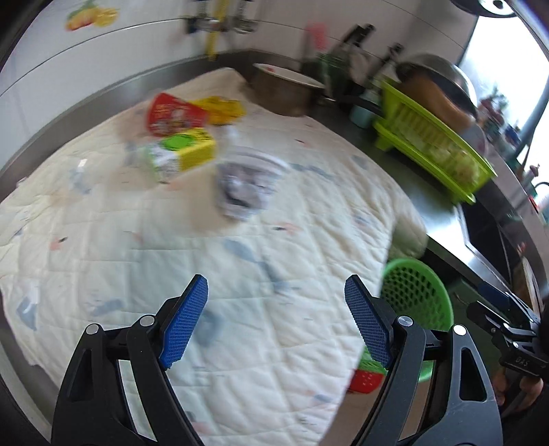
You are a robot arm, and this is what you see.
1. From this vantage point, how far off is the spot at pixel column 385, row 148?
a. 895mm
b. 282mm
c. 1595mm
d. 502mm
d. 502mm
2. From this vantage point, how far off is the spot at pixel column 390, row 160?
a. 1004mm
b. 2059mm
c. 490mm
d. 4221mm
c. 490mm
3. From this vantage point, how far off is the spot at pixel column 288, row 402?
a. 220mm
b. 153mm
b. 153mm
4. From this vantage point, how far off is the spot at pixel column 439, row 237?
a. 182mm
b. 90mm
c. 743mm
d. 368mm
d. 368mm
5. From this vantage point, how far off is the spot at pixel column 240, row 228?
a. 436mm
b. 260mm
b. 260mm
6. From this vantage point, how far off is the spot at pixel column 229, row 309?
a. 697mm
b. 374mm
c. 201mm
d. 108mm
c. 201mm
